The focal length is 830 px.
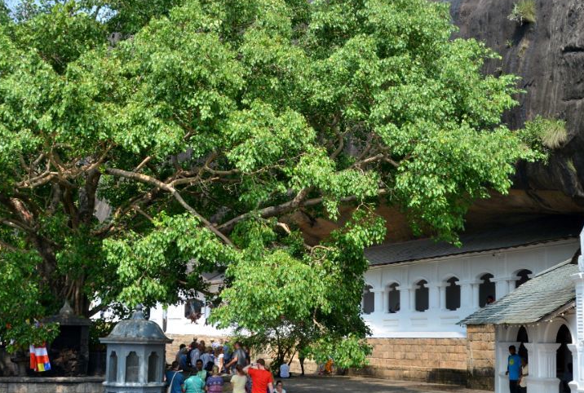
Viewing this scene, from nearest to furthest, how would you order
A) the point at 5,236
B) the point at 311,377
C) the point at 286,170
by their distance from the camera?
the point at 286,170
the point at 5,236
the point at 311,377

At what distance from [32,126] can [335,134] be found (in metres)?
6.38

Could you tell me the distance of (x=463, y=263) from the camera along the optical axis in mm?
30484

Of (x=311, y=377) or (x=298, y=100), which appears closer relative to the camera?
(x=298, y=100)

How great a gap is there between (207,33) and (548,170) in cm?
1029

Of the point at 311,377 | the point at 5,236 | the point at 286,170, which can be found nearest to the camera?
the point at 286,170

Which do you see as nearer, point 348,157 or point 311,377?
point 348,157

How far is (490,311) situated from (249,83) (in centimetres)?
835

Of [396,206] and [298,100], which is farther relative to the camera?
[396,206]

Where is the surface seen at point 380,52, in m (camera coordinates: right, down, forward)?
(1.98, -3.22, 18.31)

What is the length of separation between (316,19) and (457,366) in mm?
15671

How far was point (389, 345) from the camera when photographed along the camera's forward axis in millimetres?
33628

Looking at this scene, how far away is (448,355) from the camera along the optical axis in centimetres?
2994

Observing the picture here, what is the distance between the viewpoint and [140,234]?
60.7 feet

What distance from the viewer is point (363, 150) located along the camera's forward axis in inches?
734

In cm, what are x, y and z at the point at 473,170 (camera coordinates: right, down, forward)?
(378, -53, 1692)

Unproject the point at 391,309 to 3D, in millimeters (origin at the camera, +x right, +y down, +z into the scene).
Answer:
(4217, 4799, 34983)

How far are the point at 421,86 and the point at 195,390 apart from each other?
8121 millimetres

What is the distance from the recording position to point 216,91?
16.3 meters

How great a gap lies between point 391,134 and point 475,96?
274cm

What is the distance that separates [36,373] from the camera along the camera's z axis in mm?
20455

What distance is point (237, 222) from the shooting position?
1811 centimetres

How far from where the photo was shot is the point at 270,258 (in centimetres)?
1607
